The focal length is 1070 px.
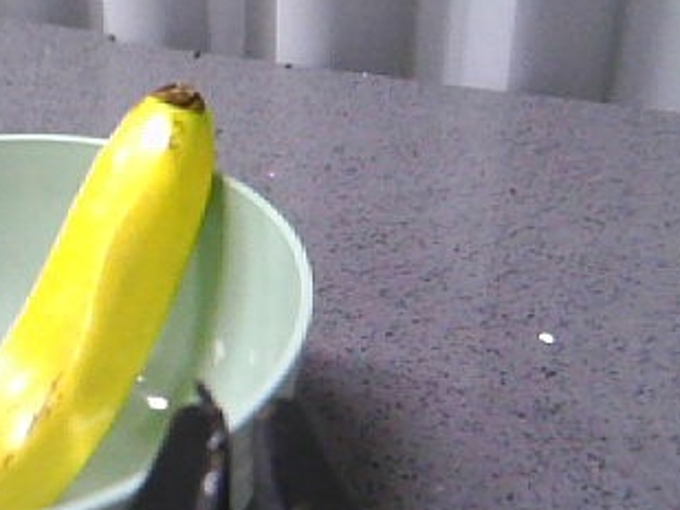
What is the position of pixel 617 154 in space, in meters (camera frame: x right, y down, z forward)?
(0.148, -0.054, 0.597)

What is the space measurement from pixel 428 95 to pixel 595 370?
27.1 centimetres

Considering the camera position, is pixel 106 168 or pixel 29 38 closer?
pixel 106 168

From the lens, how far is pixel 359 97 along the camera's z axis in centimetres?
65.6

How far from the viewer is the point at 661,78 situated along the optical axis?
2.180 ft

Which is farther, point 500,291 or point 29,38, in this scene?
point 29,38

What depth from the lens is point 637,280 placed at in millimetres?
488

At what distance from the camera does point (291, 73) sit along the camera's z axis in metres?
0.684

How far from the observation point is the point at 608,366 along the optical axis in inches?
17.07

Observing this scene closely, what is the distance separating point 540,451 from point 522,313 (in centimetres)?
8.6

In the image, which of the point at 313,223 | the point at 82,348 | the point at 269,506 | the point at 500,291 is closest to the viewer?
the point at 269,506

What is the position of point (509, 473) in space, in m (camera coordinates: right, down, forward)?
(0.056, 0.074, 0.380)

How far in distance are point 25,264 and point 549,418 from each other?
0.197m

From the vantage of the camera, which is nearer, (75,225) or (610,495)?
(75,225)

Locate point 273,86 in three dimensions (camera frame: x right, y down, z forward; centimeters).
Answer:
(-4.1, -10.5, 66.6)

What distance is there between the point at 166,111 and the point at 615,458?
19.5 centimetres

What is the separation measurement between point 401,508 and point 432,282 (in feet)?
0.454

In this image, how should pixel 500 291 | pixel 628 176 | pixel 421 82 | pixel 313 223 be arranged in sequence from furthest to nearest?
pixel 421 82 → pixel 628 176 → pixel 313 223 → pixel 500 291

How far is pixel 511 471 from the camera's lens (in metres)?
0.381

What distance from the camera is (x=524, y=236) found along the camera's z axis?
1.700 feet

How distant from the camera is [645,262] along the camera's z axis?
0.501m

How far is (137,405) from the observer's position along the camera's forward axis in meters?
0.354

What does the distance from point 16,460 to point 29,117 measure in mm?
355
